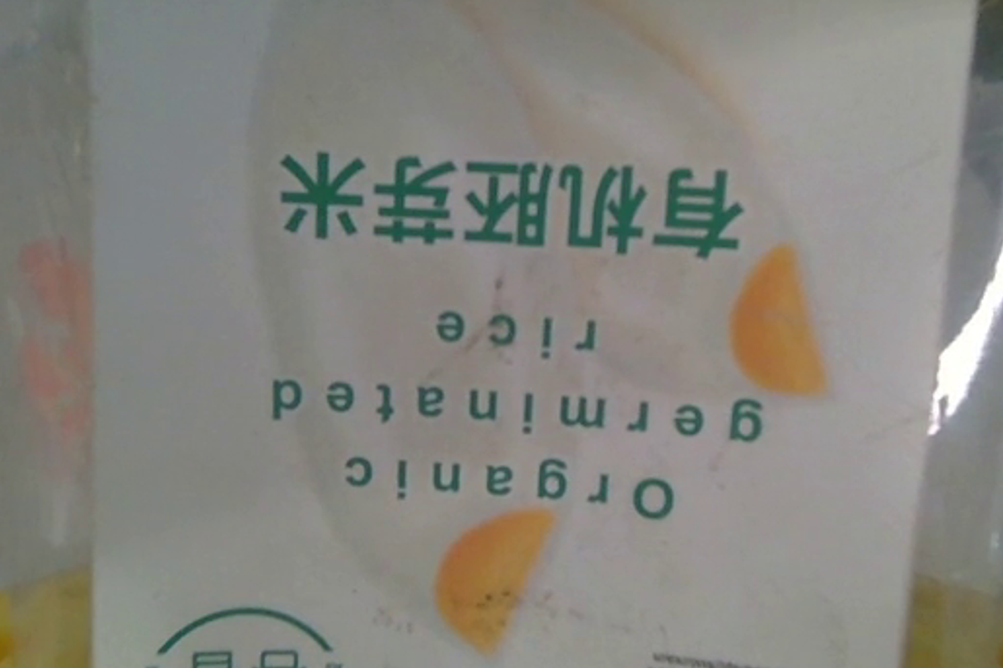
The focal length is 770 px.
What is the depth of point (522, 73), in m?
0.053
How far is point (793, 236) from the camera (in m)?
0.053
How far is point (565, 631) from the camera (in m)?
0.056
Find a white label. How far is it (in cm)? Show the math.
Pixel: (528, 187)
Endpoints: (96, 309), (937, 309)
Apparent span = 937 − 96 = 841 px
Actual span ≈ 6.0 cm
Distance from the camera = focal length × actual span / apparent span = 770 × 6.0 / 841 = 5.5 cm
